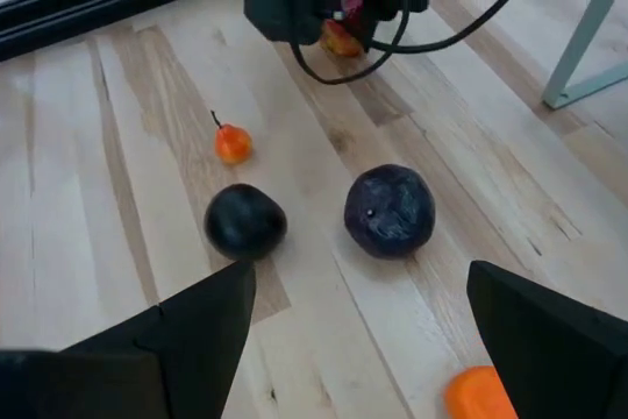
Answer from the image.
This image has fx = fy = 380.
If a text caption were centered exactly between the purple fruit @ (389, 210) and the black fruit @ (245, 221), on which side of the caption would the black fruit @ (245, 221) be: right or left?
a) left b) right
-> a
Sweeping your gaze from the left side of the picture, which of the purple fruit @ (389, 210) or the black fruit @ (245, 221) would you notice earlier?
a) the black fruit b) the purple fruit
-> a
